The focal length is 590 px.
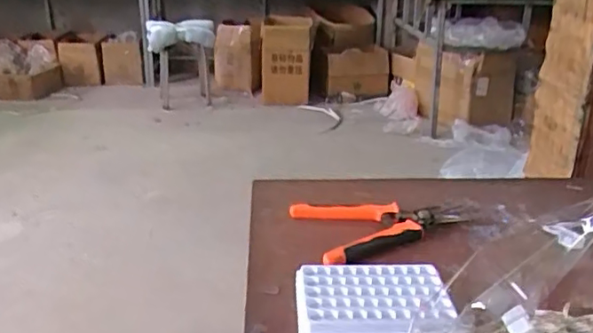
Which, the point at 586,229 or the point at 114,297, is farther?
the point at 114,297

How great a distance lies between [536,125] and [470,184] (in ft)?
3.057

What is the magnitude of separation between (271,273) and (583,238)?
13.75 inches

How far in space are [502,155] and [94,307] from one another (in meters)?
1.398

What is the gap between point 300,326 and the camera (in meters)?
0.467

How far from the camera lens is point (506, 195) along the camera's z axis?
0.796 meters

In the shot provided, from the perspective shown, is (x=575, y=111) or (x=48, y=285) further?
(x=48, y=285)

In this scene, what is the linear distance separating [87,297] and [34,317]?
151mm

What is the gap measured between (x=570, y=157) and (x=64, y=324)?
1.405 meters

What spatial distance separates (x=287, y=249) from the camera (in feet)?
2.085

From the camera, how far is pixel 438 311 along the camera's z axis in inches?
18.95

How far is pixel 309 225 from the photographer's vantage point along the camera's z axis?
690 mm

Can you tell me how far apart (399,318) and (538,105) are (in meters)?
1.235

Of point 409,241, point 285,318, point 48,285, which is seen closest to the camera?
point 285,318

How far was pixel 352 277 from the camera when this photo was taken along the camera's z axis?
0.524 m

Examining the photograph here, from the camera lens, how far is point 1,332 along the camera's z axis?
5.415 ft

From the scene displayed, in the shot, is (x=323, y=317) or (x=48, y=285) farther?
(x=48, y=285)

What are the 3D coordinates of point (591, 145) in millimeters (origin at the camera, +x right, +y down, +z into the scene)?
(686, -50, 1378)

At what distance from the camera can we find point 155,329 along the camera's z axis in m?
1.610

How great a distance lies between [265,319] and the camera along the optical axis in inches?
20.61

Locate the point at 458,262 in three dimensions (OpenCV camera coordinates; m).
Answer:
(0.182, 0.108, 0.668)

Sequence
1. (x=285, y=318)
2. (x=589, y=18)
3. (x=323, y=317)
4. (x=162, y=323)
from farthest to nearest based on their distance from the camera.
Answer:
(x=162, y=323) → (x=589, y=18) → (x=285, y=318) → (x=323, y=317)

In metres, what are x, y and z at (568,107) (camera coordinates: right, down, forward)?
(0.636, -0.139, 1.387)
